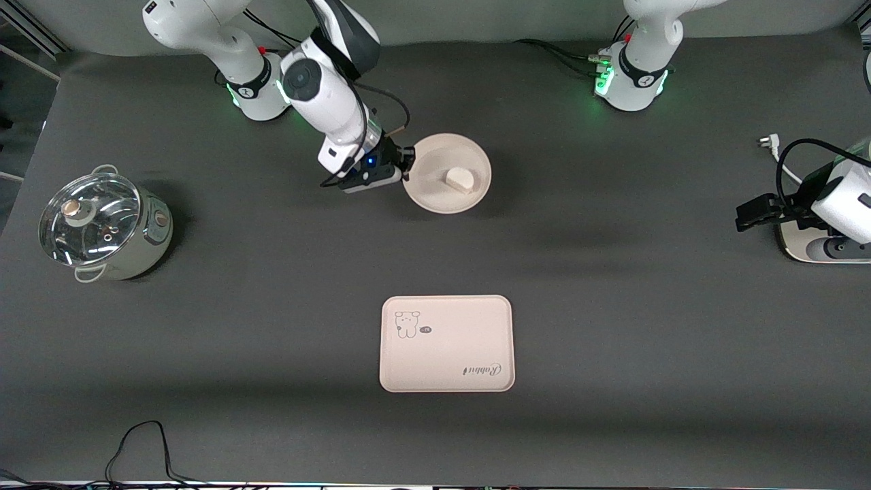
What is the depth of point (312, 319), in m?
1.062
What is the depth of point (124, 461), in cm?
96.9
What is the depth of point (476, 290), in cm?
106.9
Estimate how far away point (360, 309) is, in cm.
106.8
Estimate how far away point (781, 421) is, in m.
0.937
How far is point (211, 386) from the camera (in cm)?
101.5
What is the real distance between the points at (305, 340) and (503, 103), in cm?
81.9
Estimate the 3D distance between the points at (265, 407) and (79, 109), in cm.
107.2
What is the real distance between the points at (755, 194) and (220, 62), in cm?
136.3
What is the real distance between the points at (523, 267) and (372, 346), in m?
0.407
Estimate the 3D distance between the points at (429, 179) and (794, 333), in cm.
88.9
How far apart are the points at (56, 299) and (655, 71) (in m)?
1.599
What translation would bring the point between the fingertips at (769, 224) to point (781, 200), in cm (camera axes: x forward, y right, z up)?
-9.4, -5.5, 2.8
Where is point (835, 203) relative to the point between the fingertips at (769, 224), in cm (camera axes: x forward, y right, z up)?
-19.9, -7.9, 1.4
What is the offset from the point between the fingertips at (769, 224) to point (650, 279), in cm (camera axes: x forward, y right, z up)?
37.9, 0.1, -11.2
